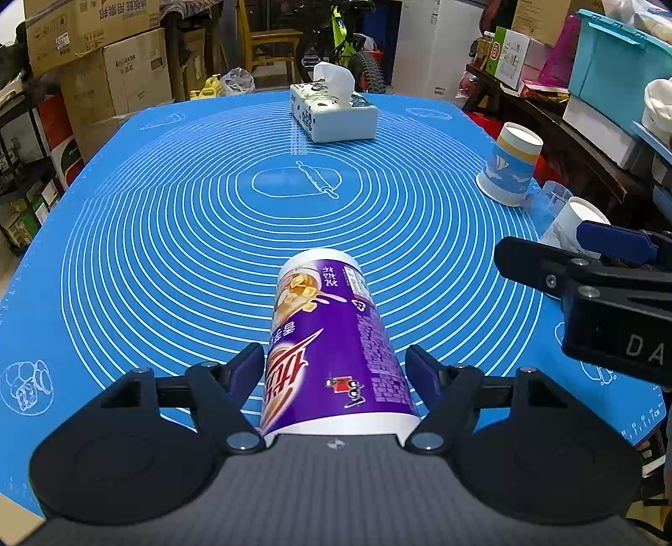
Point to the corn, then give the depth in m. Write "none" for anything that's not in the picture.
none

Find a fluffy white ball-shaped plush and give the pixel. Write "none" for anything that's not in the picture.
none

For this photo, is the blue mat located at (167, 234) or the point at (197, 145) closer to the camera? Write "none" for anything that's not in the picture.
The blue mat located at (167, 234)

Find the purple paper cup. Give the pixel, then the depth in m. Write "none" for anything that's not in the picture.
(331, 348), 0.112 m

